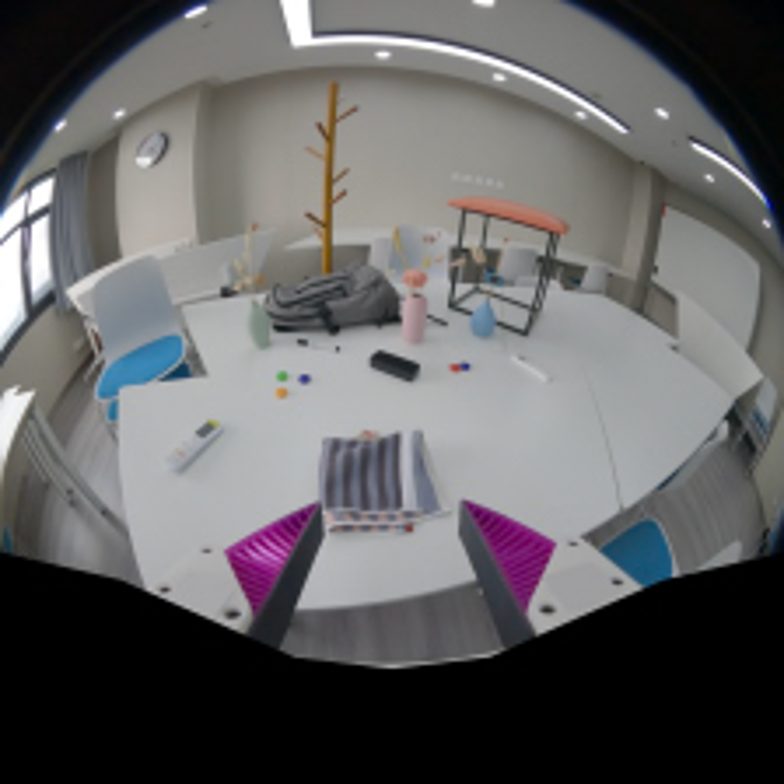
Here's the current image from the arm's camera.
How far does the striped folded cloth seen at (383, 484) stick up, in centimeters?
Approximately 4.1 cm.
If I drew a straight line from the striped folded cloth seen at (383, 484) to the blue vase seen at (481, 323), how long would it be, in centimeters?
Approximately 69.0 cm.
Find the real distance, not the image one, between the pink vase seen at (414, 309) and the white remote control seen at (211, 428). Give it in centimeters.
Approximately 63.7 cm.
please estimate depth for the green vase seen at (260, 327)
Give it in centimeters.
Approximately 84.2 cm.
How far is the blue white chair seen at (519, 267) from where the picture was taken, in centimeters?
Approximately 256.8 cm.
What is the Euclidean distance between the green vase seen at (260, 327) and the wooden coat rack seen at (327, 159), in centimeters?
Approximately 91.0 cm.
